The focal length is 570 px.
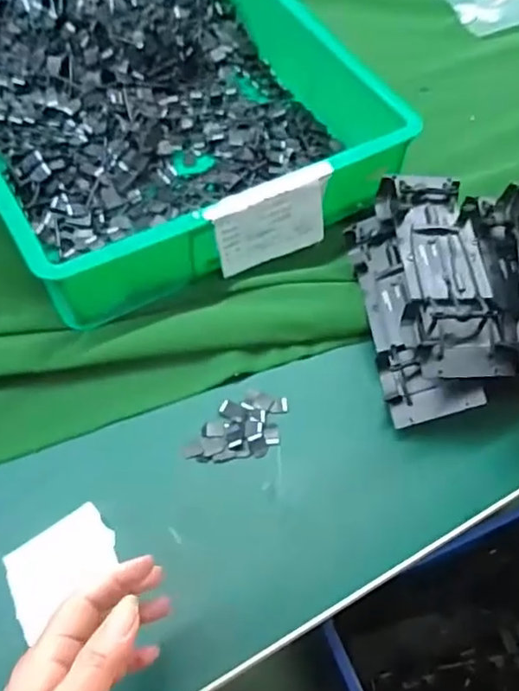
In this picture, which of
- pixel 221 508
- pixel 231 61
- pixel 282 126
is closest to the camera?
pixel 221 508

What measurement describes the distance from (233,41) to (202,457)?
0.502m

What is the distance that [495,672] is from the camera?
30.84 inches

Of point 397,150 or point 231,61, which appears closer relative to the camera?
point 397,150

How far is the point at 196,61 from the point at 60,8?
15.0 centimetres

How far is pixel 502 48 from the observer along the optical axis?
2.377 feet

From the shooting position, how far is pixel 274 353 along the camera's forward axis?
19.45 inches

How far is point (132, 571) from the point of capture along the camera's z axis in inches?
12.13

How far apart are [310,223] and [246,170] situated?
10.6cm

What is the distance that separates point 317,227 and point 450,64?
13.55 inches

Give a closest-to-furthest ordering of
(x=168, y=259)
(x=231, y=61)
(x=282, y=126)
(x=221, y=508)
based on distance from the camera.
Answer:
(x=221, y=508), (x=168, y=259), (x=282, y=126), (x=231, y=61)

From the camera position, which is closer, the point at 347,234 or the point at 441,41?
the point at 347,234

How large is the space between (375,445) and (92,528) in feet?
0.728

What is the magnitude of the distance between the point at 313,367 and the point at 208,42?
42.1 cm

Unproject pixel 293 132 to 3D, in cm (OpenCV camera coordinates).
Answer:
(3.9, -21.7, 61.7)

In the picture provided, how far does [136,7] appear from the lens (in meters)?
0.691

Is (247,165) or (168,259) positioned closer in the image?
(168,259)

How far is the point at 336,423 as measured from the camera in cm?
45.0

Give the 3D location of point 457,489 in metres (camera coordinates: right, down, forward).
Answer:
(0.160, 0.116, 0.433)

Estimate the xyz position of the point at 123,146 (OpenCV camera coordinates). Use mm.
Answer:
(-131, -191, 595)

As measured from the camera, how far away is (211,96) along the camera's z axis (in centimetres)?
61.8

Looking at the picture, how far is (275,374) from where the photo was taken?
18.93 inches

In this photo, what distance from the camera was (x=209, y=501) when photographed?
424mm
